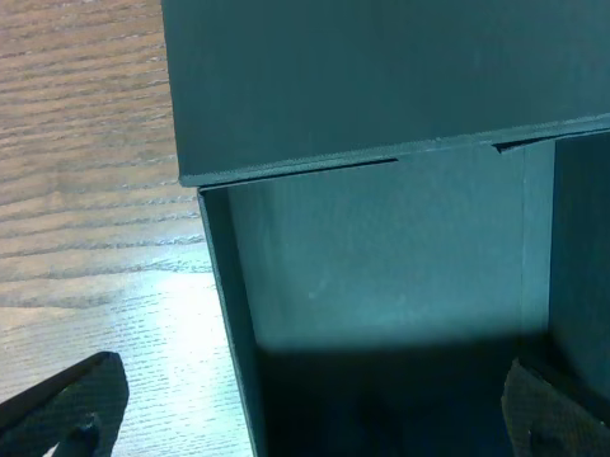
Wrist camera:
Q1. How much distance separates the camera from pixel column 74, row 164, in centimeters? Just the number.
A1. 22.4

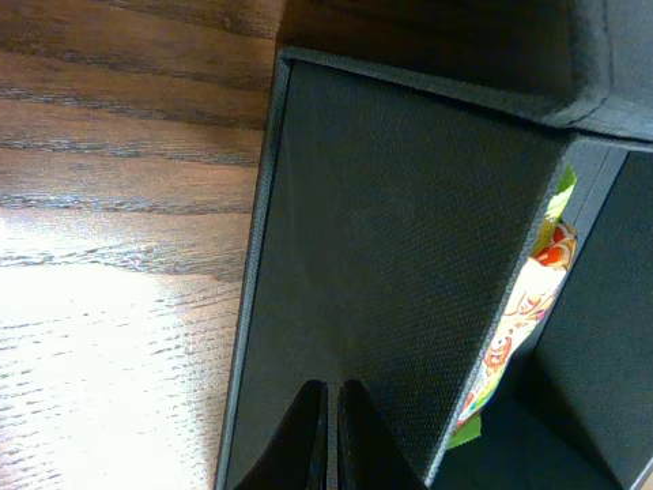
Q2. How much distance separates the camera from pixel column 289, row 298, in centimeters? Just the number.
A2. 12.1

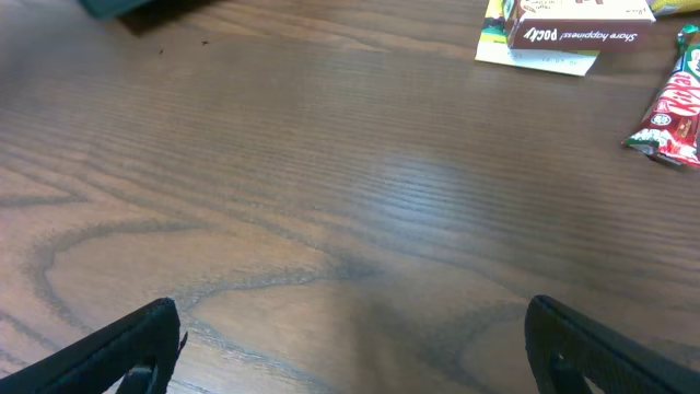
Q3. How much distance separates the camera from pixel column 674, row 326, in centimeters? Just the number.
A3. 17.0

